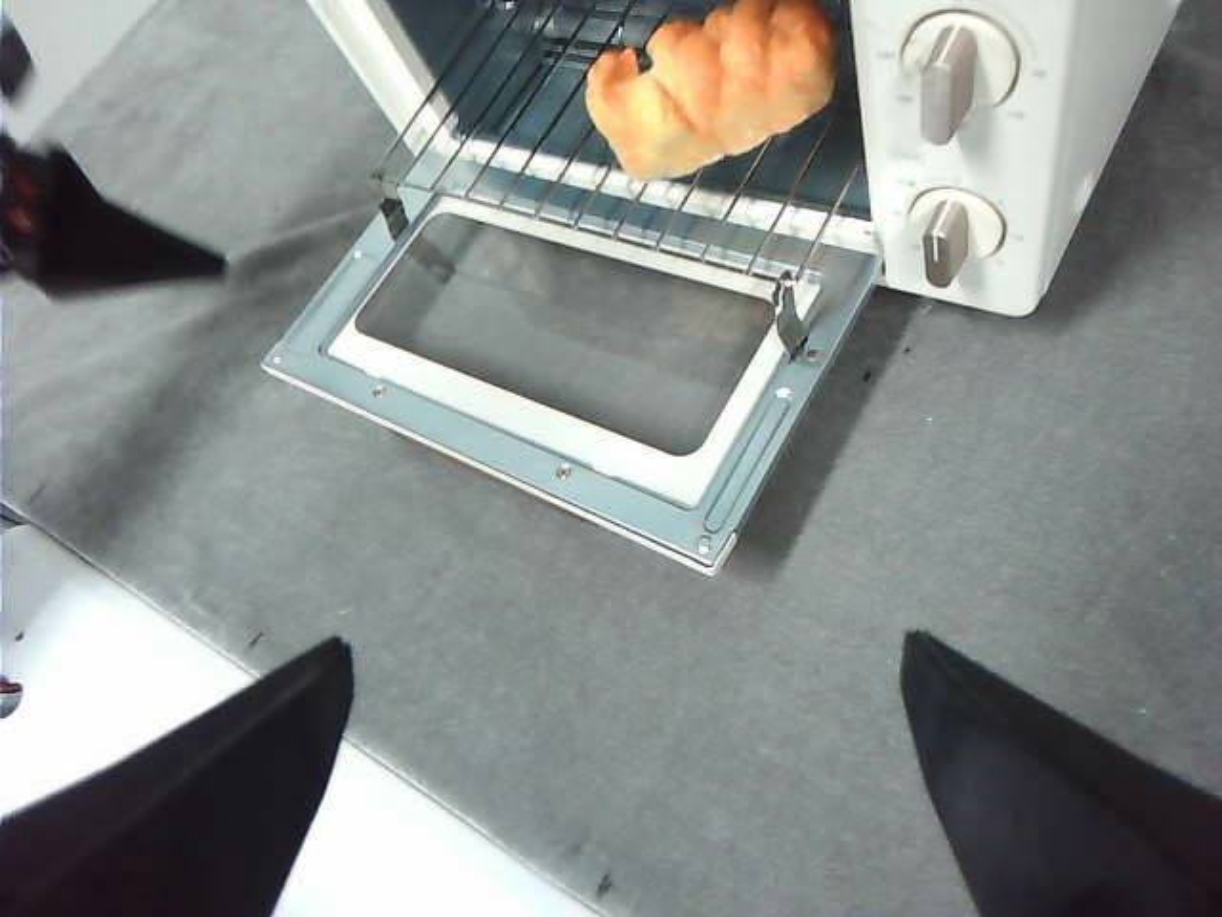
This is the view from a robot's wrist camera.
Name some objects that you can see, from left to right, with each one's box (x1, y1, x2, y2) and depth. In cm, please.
- white toaster oven: [263, 0, 1178, 573], 44.9 cm
- golden brown bread: [586, 0, 836, 180], 34.4 cm

